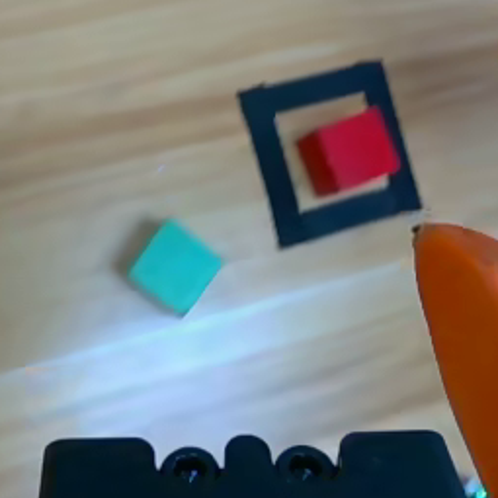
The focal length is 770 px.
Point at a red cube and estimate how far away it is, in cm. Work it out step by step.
Position in the image: (348, 153)
Endpoints: (308, 170), (389, 137)
Apparent size = sqrt((389 - 308)**2 + (170 - 137)**2) = 87 px
Actual size ~ 5.1 cm
Depth = focal length * actual size / apparent size = 770 * 5.1 / 87 = 45.1 cm
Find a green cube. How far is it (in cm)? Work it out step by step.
Position in the image: (178, 264)
Endpoints: (145, 246), (203, 289)
Apparent size = sqrt((203 - 145)**2 + (289 - 246)**2) = 72 px
Actual size ~ 4.0 cm
Depth = focal length * actual size / apparent size = 770 * 4.0 / 72 = 42.8 cm
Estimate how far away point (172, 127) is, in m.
0.474
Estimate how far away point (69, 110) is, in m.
0.465
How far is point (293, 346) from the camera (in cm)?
47.2
